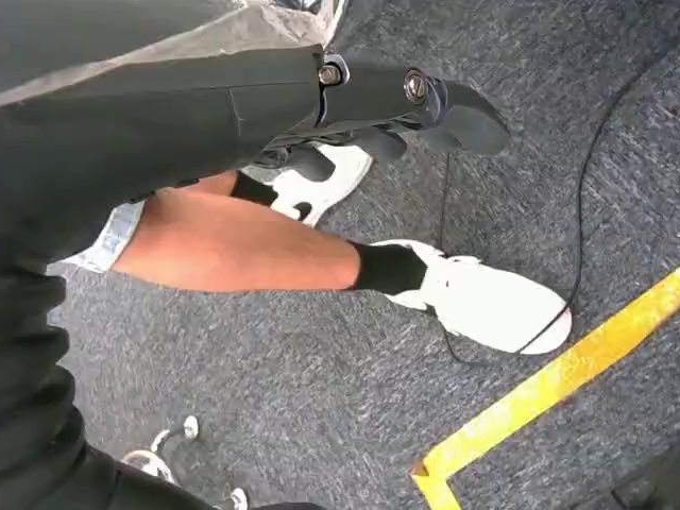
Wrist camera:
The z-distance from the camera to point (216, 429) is 37.3 inches.
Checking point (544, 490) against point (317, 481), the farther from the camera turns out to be point (317, 481).
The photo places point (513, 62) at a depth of 25.9 inches.
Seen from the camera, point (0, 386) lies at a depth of 7.8 inches.
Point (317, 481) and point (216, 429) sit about 10.9 inches from each other.
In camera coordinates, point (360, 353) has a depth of 29.6 inches.
